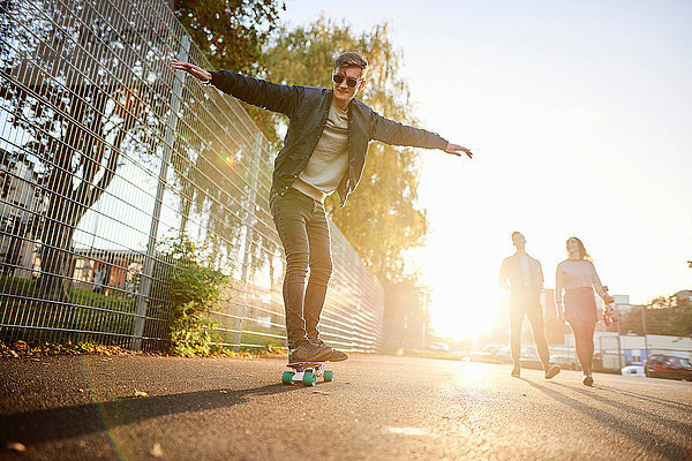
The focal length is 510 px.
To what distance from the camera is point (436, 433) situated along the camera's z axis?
1792 mm

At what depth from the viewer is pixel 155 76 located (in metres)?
4.79

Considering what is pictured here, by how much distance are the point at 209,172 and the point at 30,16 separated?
8.61 feet

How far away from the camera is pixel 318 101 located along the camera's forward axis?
11.3 feet

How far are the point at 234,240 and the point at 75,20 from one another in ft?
11.1

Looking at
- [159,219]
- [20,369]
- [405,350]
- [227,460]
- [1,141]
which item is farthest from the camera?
[405,350]

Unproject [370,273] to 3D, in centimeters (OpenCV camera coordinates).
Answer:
(92, 161, 1898)

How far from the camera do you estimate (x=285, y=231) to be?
132 inches

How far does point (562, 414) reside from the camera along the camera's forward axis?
2.69 metres

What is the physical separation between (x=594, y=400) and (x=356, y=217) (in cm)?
1140

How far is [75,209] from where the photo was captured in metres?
3.58

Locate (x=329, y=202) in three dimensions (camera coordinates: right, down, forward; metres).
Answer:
(-0.45, -0.75, 13.61)

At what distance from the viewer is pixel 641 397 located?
4887mm

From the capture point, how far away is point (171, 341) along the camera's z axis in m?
5.00

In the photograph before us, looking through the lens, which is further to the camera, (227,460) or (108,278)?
(108,278)

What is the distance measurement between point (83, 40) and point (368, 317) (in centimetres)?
1616

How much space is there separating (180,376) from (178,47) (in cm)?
357

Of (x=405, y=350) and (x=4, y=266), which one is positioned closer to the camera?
(x=4, y=266)

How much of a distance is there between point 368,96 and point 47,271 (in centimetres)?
1134

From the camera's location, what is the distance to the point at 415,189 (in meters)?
16.0

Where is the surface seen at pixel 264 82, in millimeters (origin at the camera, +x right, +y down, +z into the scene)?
(-537, -979, 3367)

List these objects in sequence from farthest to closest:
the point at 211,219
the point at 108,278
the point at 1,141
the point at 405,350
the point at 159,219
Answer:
the point at 405,350, the point at 211,219, the point at 159,219, the point at 108,278, the point at 1,141

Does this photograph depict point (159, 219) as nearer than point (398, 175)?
Yes
